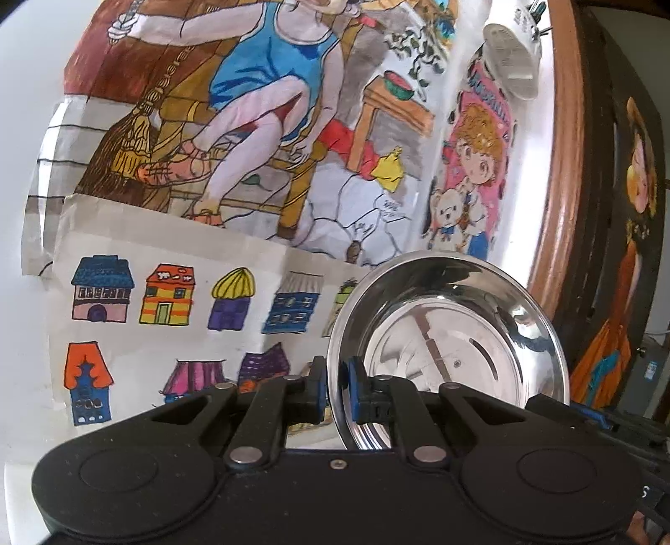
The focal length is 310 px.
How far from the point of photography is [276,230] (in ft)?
0.828

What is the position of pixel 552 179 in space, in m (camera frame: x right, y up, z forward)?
(0.453, 0.229, 0.517)

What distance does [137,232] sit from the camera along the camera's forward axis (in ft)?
0.592

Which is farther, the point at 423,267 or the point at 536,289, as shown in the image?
the point at 536,289

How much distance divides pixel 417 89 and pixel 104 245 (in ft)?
1.153

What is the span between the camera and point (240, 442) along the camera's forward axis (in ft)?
0.199

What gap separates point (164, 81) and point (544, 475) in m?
0.260

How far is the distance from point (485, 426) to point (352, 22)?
1.092 ft

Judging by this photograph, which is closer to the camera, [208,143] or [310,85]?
[208,143]

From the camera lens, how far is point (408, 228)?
36.1cm

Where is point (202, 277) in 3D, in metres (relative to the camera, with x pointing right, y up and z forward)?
(-0.101, 0.008, 0.222)

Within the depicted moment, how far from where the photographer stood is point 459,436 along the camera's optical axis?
0.069 meters

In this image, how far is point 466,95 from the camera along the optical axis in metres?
0.367

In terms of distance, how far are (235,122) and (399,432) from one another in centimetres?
22.4

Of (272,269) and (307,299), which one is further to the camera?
(307,299)

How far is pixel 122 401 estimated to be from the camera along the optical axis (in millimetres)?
198

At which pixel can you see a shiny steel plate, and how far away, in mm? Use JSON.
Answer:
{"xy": [452, 348], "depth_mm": 185}

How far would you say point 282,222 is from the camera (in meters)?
0.254
